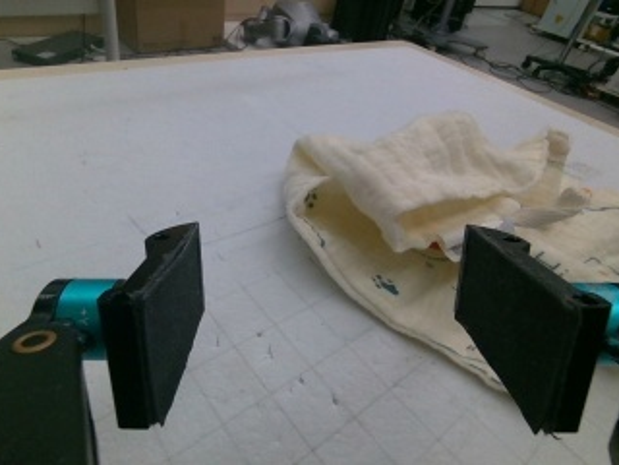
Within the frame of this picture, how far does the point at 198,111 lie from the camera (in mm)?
317

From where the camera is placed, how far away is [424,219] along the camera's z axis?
0.629 feet

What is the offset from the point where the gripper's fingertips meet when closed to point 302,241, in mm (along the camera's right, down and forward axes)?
(-8, -3, 107)

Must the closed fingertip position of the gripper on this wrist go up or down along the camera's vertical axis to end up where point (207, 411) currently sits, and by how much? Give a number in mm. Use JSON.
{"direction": "down", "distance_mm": 54}

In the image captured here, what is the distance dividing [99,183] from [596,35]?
435.7cm

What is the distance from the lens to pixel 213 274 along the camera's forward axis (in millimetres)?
191

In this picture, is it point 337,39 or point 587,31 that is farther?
point 587,31

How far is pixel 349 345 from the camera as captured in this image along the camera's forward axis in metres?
0.17

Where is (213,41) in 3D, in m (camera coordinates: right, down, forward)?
(-0.561, -1.113, 2.423)

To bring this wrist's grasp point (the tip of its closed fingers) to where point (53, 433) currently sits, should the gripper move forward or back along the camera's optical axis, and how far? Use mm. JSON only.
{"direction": "back", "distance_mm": 67}

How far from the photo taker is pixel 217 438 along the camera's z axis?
0.14m

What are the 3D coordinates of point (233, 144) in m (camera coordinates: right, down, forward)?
(-0.053, -0.060, 0.286)

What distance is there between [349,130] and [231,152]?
4.20 inches

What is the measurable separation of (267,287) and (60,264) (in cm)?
9.1

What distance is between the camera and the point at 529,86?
2.92 metres

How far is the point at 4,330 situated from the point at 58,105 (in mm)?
195

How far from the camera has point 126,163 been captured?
0.805 feet

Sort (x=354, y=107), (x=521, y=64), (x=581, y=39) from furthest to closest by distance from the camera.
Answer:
(x=581, y=39)
(x=521, y=64)
(x=354, y=107)

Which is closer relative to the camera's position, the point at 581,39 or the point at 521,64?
the point at 521,64

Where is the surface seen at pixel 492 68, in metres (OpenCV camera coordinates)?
(1.280, -1.148, 2.994)

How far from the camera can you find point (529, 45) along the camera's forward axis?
12.112 ft

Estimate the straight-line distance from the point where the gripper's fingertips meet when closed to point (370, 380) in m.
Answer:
0.07

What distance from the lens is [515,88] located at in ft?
1.71

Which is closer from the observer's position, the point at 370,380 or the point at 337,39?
the point at 370,380

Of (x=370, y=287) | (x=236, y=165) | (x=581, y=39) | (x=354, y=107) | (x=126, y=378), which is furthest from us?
(x=581, y=39)

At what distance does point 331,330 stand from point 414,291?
0.05 metres

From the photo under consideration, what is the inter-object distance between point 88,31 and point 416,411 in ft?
7.87
